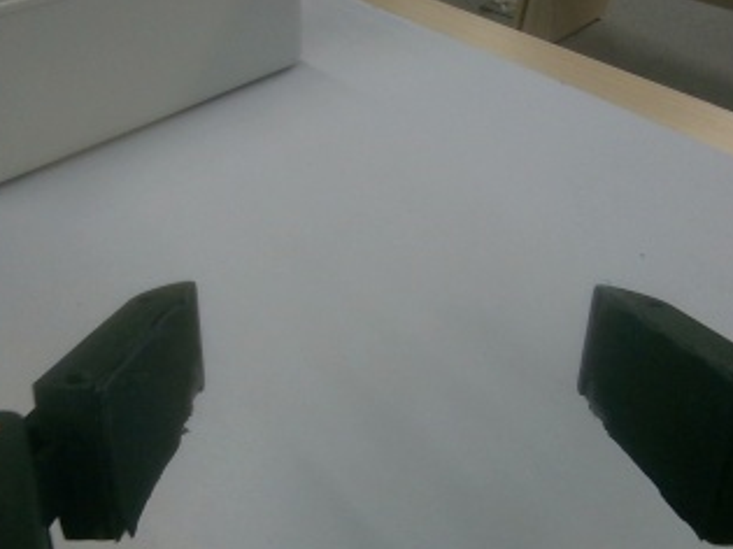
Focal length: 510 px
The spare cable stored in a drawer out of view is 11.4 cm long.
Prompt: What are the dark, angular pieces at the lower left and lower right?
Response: They appear to be the fingers of the gripper.

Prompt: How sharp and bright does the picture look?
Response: The picture is rather dim and slightly soft, with muted colours.

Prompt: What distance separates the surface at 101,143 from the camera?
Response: 31.9 cm.

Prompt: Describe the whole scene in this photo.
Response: Two dark gripper fingers reach in from the lower left and lower right over a plain, pale surface. A white, box-like object sits at the upper left, and a light wood-coloured edge runs across the upper right. The area between the fingers is empty.

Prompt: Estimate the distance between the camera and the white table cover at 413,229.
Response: 27.5 cm.

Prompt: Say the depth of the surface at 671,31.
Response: 194.5 cm.

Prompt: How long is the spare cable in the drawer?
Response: The spare cable is 11.4 cm long.

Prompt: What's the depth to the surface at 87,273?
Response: 25.0 cm.

